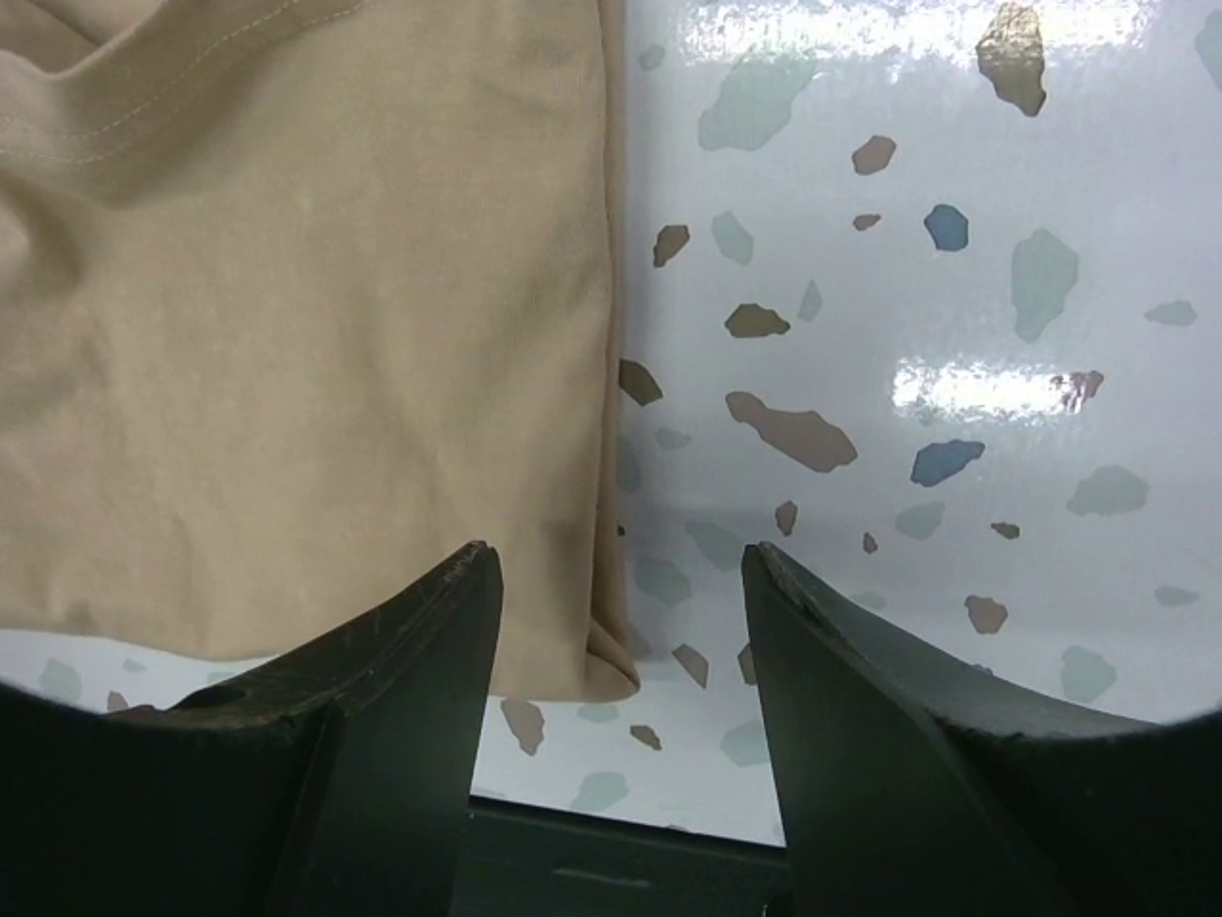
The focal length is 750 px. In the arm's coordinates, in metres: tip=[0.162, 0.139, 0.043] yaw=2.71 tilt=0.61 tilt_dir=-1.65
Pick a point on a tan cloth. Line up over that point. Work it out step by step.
Tan cloth: pixel (308, 329)
Going straight down, the gripper lands at: (655, 500)
Error right in the picture ≈ -0.082 m
Error up in the picture ≈ 0.040 m
Picture right, in the arm's axes = (cos(yaw), sin(yaw)) = (cos(2.71), sin(2.71)) = (-0.908, 0.418)
Picture up, in the arm's axes = (-sin(yaw), cos(yaw)) = (-0.418, -0.908)
Move = error right · picture right + error up · picture up = -0.082 · (-0.908, 0.418) + 0.040 · (-0.418, -0.908) = (0.058, -0.071) m
Goal = tip + move = (0.162, 0.139) + (0.058, -0.071) = (0.220, 0.068) m
Distance to move = √(0.058² + (-0.071)²) = 0.092 m
Lined up before moving (within 0.02 m)? 0.092 ≥ 0.02, so no
